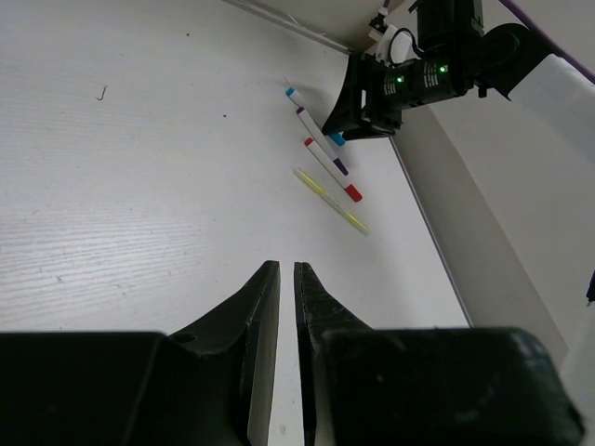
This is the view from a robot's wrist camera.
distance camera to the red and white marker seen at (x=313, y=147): 525 mm
